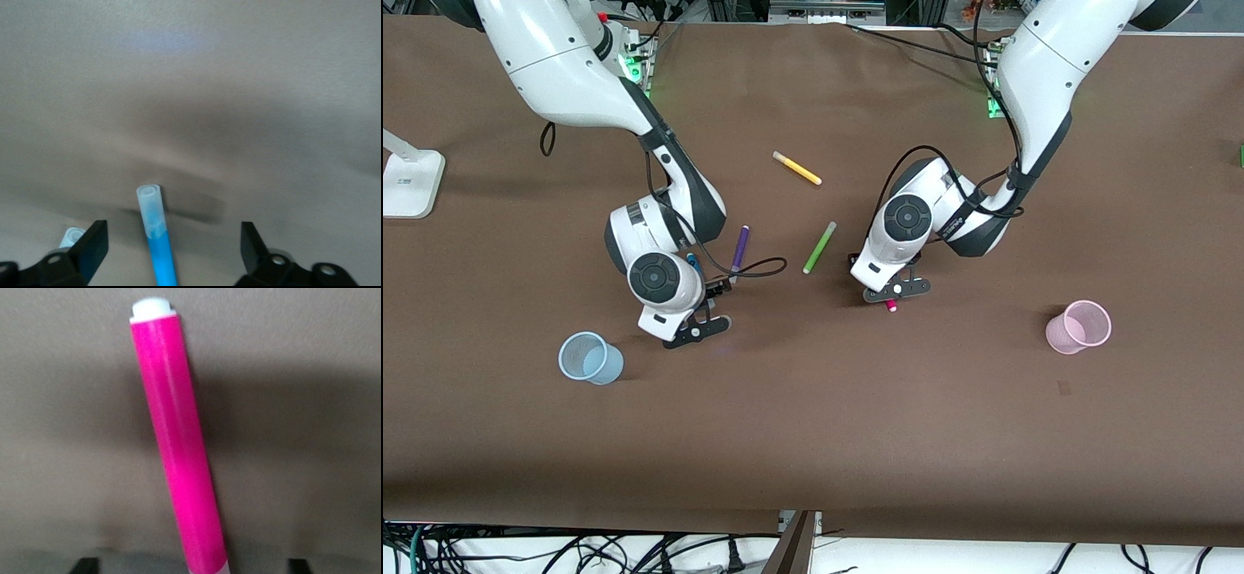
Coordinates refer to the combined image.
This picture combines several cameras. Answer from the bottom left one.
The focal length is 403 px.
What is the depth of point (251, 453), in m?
0.150
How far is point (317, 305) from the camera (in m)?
0.133
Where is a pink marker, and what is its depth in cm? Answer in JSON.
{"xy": [179, 461], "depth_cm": 13.6}
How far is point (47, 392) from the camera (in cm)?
14.4
